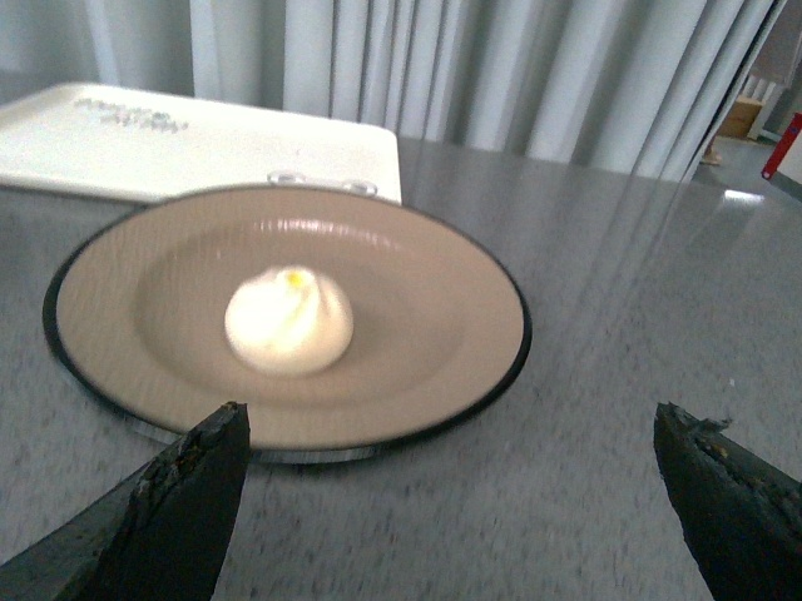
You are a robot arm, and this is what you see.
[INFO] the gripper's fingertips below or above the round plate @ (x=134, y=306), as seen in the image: Below.
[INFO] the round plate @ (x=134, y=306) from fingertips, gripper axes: Left by 13.0 cm; down by 4.3 cm; forward by 11.9 cm.
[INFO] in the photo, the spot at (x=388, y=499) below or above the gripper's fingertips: Below.
